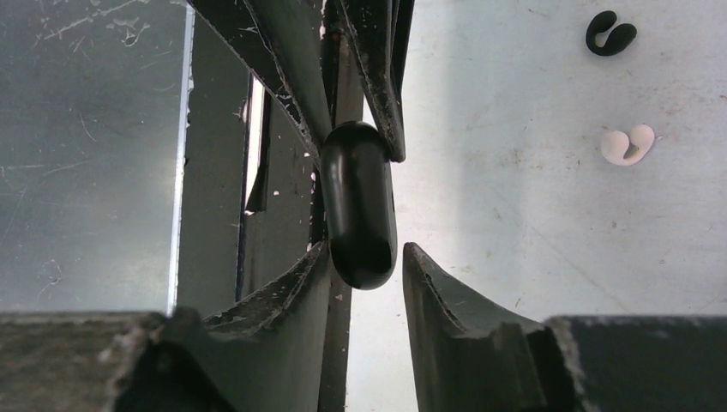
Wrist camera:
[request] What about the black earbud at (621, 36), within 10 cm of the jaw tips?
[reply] no
